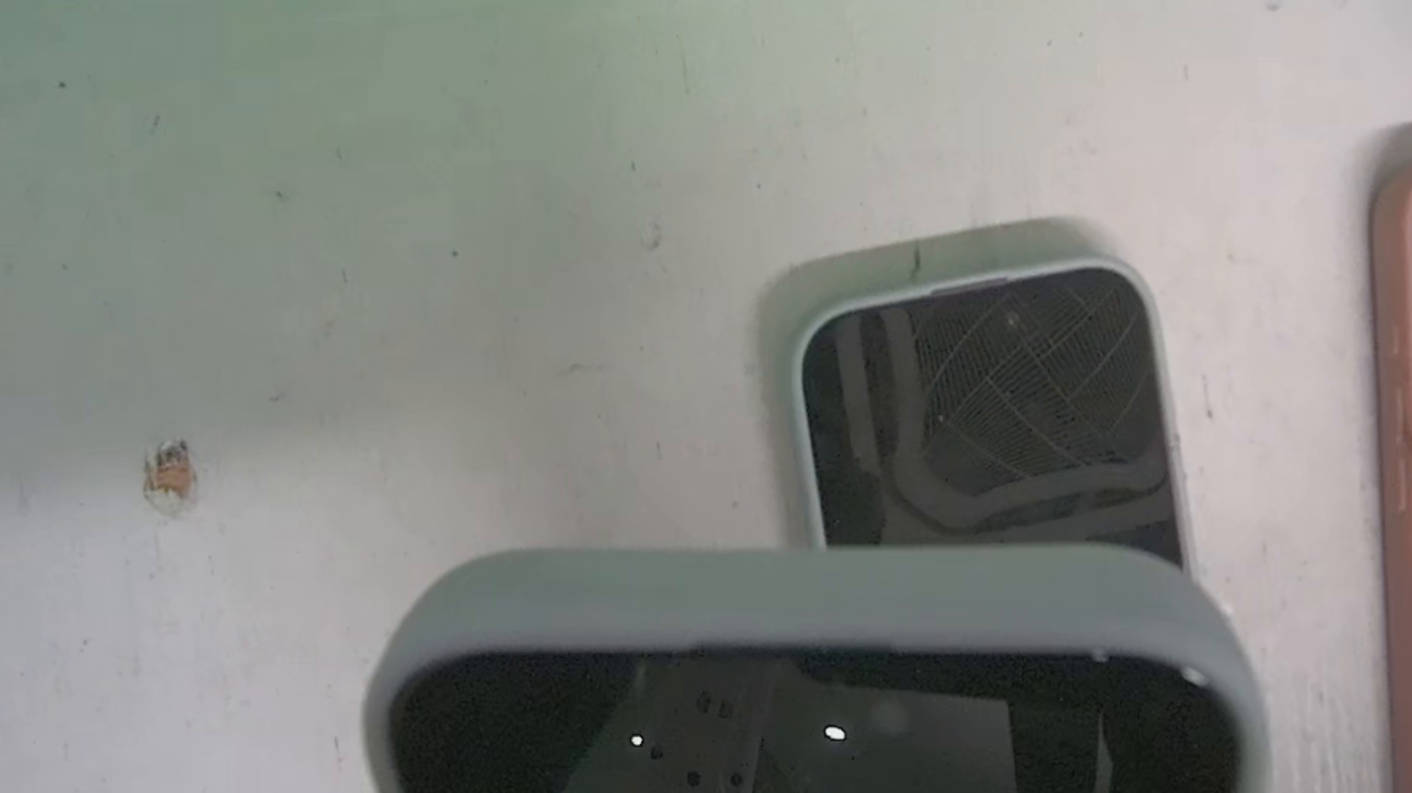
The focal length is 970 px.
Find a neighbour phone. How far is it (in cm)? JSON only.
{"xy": [985, 424], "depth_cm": 18.8}
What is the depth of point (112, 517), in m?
0.178
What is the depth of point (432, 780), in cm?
7.7
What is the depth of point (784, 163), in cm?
19.2
